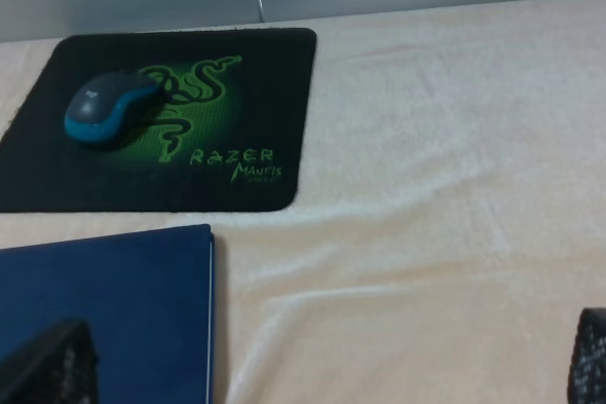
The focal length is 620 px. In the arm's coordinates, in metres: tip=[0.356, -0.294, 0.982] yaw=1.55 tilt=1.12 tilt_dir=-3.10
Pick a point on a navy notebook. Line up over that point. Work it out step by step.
Navy notebook: pixel (141, 289)
Going straight down, the gripper lands: below the picture
Offset right in the picture ≈ -0.148 m
Offset up in the picture ≈ 0.184 m
Picture right, in the arm's axes = (cos(yaw), sin(yaw)) = (cos(1.55), sin(1.55)) = (0.021, 1.000)
Picture up, in the arm's axes = (-sin(yaw), cos(yaw)) = (-1.000, 0.021)
Move = offset right * picture right + offset up * picture up = -0.148 * (0.021, 1.000) + 0.184 * (-1.000, 0.021) = (-0.187, -0.144) m
Goal = tip + move = (0.356, -0.294) + (-0.187, -0.144) = (0.169, -0.438) m
Length of the move = sqrt((-0.187)^2 + (-0.144)^2) = 0.236 m
Lined up to begin with (within 0.02 m)? 0.236 >= 0.02, so no
